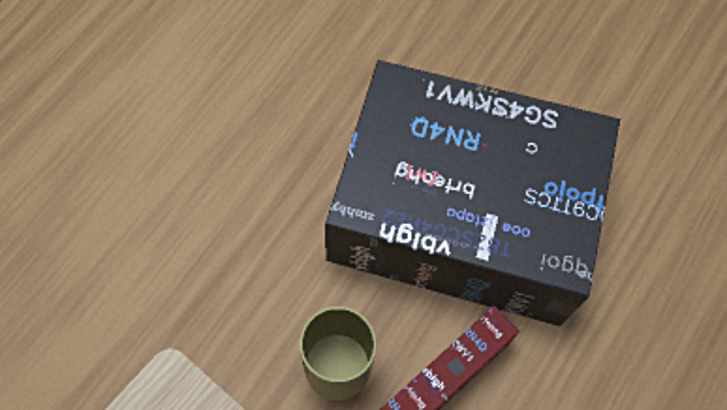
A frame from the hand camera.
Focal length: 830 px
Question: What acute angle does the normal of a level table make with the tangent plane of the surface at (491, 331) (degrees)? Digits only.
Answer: 90

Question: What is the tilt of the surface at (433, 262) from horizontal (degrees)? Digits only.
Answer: 89

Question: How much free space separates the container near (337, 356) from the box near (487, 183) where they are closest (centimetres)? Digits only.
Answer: 4.1

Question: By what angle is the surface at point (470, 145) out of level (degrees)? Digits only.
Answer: 0

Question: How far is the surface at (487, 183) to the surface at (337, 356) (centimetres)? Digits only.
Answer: 13.0

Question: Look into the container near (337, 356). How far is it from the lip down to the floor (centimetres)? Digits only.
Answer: 5.2

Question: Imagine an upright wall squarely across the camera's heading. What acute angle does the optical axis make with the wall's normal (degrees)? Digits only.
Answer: 67

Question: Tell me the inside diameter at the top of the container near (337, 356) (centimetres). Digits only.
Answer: 3.7

